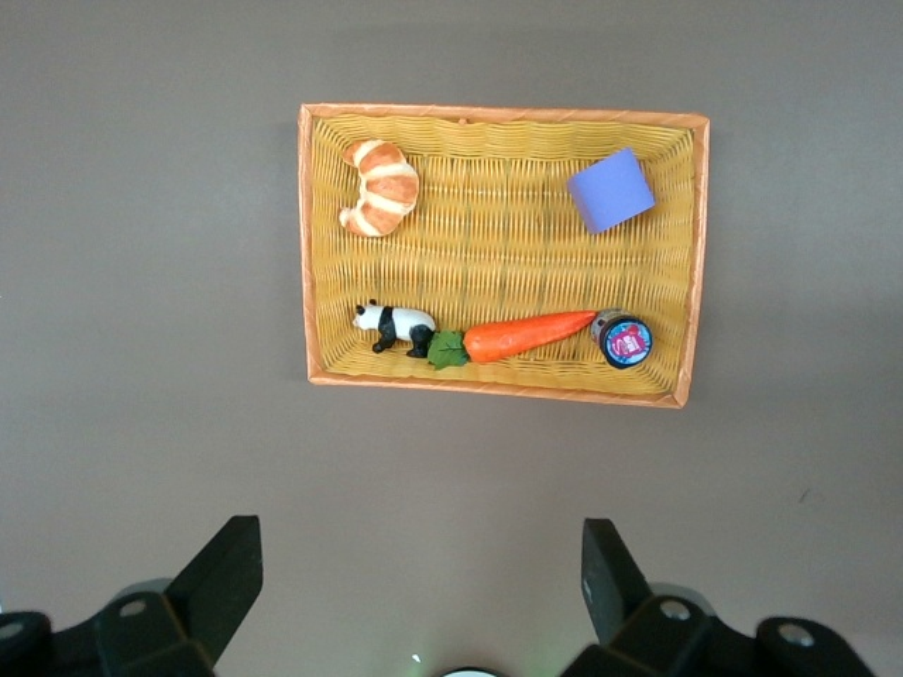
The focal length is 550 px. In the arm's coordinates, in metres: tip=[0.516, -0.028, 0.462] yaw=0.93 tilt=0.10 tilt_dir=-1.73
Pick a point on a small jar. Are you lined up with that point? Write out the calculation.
Small jar: pixel (622, 342)
Going straight down, the gripper lands at: (483, 347)
Offset right in the image ≈ 0.136 m
Offset up in the image ≈ 0.012 m
Image right, in the arm's axes = (cos(yaw), sin(yaw)) = (cos(0.93), sin(0.93)) = (0.598, 0.802)
Image up, in the arm's axes = (-sin(yaw), cos(yaw)) = (-0.802, 0.598)
Move = offset right × image right + offset up × image up = 0.136 × (0.598, 0.802) + 0.012 × (-0.802, 0.598) = (0.072, 0.116) m
Target = tip + move = (0.516, -0.028) + (0.072, 0.116) = (0.588, 0.088) m
Length of the move = √(0.072² + 0.116²) = 0.137 m
Lined up (within 0.02 m)? 0.137 ≥ 0.02, so no
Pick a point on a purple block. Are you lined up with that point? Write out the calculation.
Purple block: pixel (611, 189)
Going straight down, the gripper lands at: (483, 347)
Offset right in the image ≈ 0.127 m
Offset up in the image ≈ 0.156 m
Image right, in the arm's axes = (cos(yaw), sin(yaw)) = (cos(0.93), sin(0.93)) = (0.598, 0.802)
Image up, in the arm's axes = (-sin(yaw), cos(yaw)) = (-0.802, 0.598)
Move = offset right × image right + offset up × image up = 0.127 × (0.598, 0.802) + 0.156 × (-0.802, 0.598) = (-0.049, 0.195) m
Target = tip + move = (0.516, -0.028) + (-0.049, 0.195) = (0.467, 0.167) m
Length of the move = √((-0.049)² + 0.195²) = 0.201 m
Lined up (within 0.02 m)? 0.201 ≥ 0.02, so no
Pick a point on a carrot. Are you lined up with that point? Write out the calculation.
Carrot: pixel (529, 334)
Going straight down, the gripper lands at: (483, 347)
Offset right in the image ≈ 0.050 m
Offset up in the image ≈ 0.013 m
Image right, in the arm's axes = (cos(yaw), sin(yaw)) = (cos(0.93), sin(0.93)) = (0.598, 0.802)
Image up, in the arm's axes = (-sin(yaw), cos(yaw)) = (-0.802, 0.598)
Move = offset right × image right + offset up × image up = 0.050 × (0.598, 0.802) + 0.013 × (-0.802, 0.598) = (0.019, 0.048) m
Target = tip + move = (0.516, -0.028) + (0.019, 0.048) = (0.535, 0.020) m
Length of the move = √(0.019² + 0.048²) = 0.052 m
Lined up (within 0.02 m)? 0.052 ≥ 0.02, so no
